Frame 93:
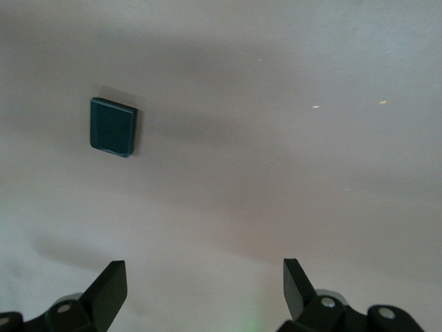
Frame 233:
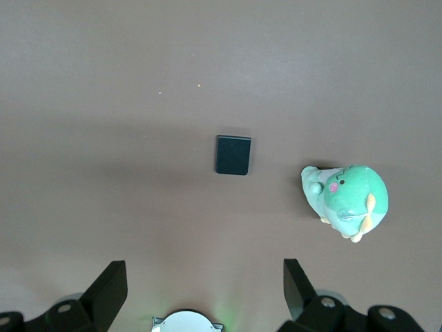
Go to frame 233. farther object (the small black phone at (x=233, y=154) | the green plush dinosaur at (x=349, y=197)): The small black phone
